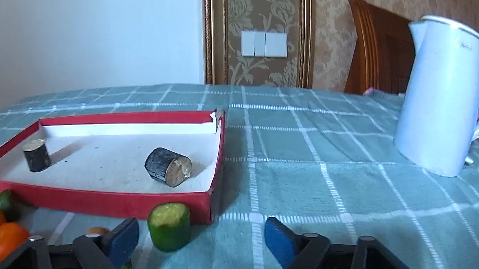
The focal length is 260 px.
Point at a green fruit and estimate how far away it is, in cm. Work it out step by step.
Pixel: (168, 222)
Edge pixels: (148, 228), (189, 226)
Apparent size = √((189 − 148)² + (228 − 226)²) = 41 px
Real size ≈ 3.1 cm
Depth = focal length × real size / apparent size = 260 × 3.1 / 41 = 19.7 cm
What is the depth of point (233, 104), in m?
0.497
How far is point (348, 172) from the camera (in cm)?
28.4
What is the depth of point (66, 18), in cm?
74.6
